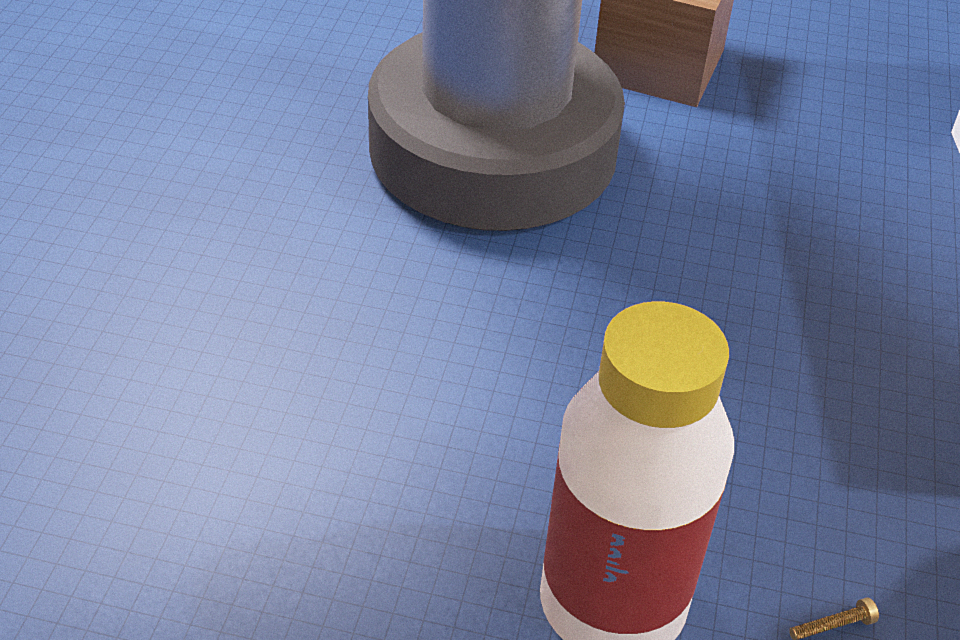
**Question:** Nearer to camera: the bolt @ (834, 621), or the bottle @ (638, 479)?
**Answer:** The bottle is closer to the camera.

**Question:** Tell me how far into the scene the surface at (572, 43) sits, measured from the camera. Give it in millimetres.
**Answer:** Maybe 482mm.

**Question:** Does the surface at (845, 269) sit beyond the 260mm mark from the camera?
**Answer:** Yes.

